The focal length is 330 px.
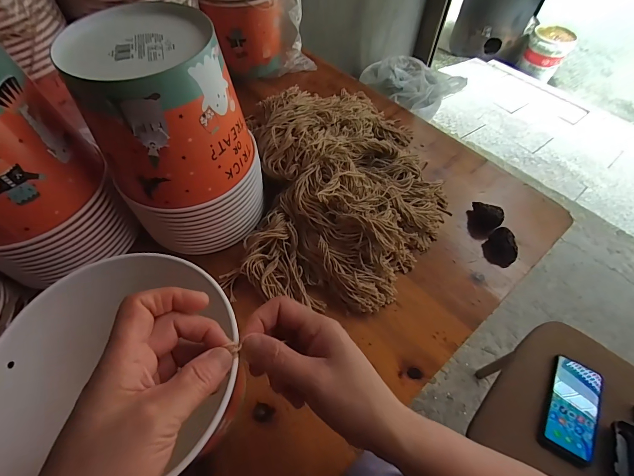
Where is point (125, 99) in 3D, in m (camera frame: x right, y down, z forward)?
(-0.147, -0.106, 0.249)

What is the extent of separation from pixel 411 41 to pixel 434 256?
1.276 metres

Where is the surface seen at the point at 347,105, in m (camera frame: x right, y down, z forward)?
(0.046, -0.204, 0.502)

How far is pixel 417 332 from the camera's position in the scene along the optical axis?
1.194 feet

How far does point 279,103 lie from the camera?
0.481 m

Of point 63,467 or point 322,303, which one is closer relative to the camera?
point 63,467

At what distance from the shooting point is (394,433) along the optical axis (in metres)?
0.210

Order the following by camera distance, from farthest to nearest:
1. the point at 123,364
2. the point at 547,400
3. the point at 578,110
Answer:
the point at 578,110
the point at 547,400
the point at 123,364

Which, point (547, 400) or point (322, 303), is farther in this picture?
point (547, 400)

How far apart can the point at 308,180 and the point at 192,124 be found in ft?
0.521

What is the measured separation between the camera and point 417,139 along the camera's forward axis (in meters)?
0.539

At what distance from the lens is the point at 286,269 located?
0.387 meters

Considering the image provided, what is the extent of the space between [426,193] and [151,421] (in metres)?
0.395

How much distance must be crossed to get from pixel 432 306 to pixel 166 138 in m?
0.327

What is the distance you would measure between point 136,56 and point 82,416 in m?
0.268

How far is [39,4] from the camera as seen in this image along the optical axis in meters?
0.366

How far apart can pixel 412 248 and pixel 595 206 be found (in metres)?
1.564

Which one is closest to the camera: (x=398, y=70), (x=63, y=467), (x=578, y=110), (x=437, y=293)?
(x=63, y=467)

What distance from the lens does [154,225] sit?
0.382 m

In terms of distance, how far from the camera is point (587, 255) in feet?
4.002

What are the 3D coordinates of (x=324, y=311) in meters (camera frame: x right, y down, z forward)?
(0.008, 0.084, 0.372)

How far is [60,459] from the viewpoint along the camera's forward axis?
0.457ft
